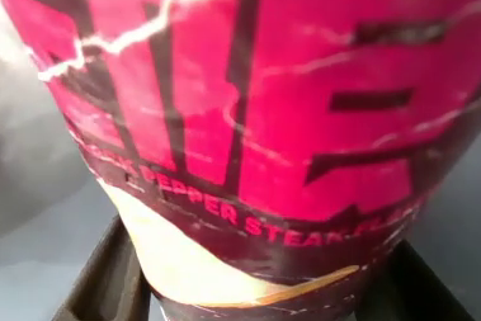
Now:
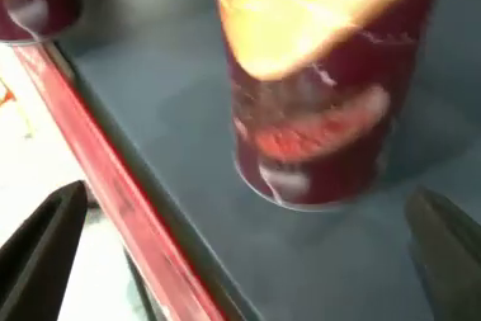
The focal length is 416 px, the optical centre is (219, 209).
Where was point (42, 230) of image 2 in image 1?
on the gripper
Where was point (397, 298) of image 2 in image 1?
out of view
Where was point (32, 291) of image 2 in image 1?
on the gripper
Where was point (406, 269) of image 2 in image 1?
out of view
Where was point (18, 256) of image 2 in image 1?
on the gripper
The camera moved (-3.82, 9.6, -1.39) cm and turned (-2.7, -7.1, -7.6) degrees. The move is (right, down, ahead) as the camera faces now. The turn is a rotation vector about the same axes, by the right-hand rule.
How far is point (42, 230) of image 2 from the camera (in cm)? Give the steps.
Same point in image 1: it moves with the camera, so can't triangulate
Depth ≈ 10.1 cm
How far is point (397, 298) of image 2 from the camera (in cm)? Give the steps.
Same point in image 1: out of view, so can't triangulate
Depth ≈ 15.8 cm
